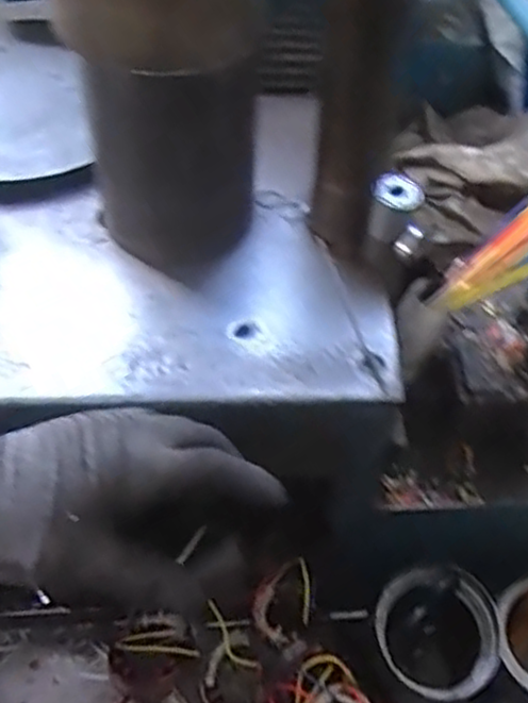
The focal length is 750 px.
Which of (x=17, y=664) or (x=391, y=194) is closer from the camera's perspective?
(x=391, y=194)

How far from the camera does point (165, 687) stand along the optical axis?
0.80 metres

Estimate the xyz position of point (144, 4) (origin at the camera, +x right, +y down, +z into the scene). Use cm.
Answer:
(-7.4, -21.3, 44.8)

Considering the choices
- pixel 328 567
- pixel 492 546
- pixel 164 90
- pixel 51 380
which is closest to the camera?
pixel 164 90

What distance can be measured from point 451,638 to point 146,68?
618 mm

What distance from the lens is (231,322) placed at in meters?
0.60

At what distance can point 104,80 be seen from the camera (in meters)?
0.49

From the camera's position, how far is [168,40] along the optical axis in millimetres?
467

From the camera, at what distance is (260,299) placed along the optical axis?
0.62m

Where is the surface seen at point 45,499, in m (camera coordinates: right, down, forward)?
(-0.103, 0.069, 0.379)

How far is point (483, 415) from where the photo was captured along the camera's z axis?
0.72 m

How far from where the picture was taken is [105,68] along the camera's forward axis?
0.48 m

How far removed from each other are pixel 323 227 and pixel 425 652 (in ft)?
1.43

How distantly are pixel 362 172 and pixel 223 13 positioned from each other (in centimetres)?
18.5

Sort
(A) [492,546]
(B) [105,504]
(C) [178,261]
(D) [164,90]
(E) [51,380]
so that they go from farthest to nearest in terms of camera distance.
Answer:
(A) [492,546], (C) [178,261], (E) [51,380], (D) [164,90], (B) [105,504]

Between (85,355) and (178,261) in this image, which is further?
(178,261)

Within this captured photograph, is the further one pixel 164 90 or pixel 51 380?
pixel 51 380

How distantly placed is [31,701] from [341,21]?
0.74 m

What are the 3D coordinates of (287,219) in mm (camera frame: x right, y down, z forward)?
(21, -118, 663)

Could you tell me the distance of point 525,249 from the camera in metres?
0.59

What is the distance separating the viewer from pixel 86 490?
382 mm

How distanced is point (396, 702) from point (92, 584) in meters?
0.53

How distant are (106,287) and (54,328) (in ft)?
0.17
